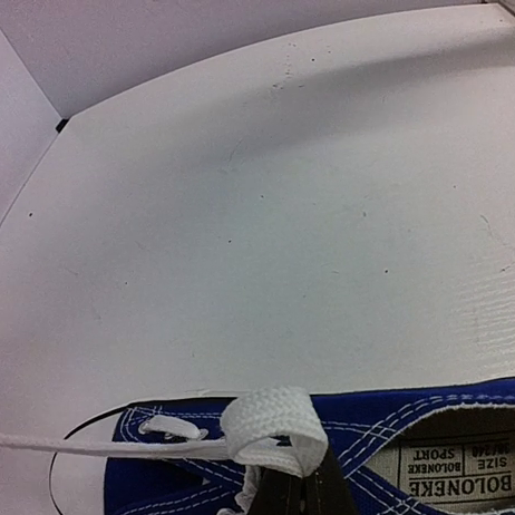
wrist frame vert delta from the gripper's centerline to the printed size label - Down: 1.4 inches.
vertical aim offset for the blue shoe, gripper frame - Down: 1.2 inches.
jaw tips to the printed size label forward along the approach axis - 0.5 inches.
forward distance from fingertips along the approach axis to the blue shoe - 0.5 inches.
